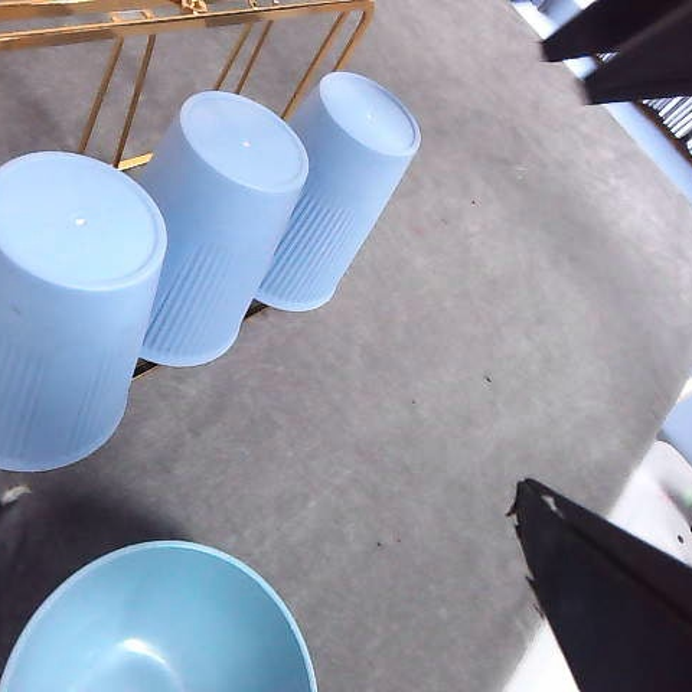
Turning the image 90 degrees clockwise, in which half would the wide blue bowl at <165, 616> land, top or bottom?
Top

If the tall ribbed blue cup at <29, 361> is the target, is a leftward correction in the camera view the wrong move?
No

